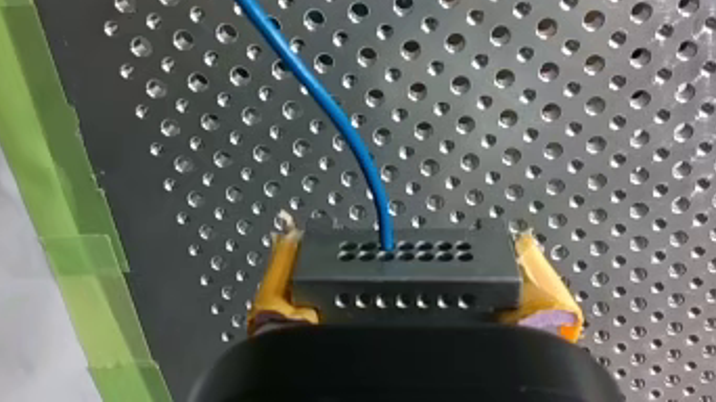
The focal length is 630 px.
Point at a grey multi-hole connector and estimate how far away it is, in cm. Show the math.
Pixel: (446, 281)
Edges: (294, 272), (518, 272)
Size in the image = 518 - 294 = 224 px
Actual size ≈ 4.0 cm
Depth = focal length × actual size / size in the image = 630 × 4.0 / 224 = 11.2 cm
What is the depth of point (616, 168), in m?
0.308
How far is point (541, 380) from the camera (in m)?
0.075
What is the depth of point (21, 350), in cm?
37.8
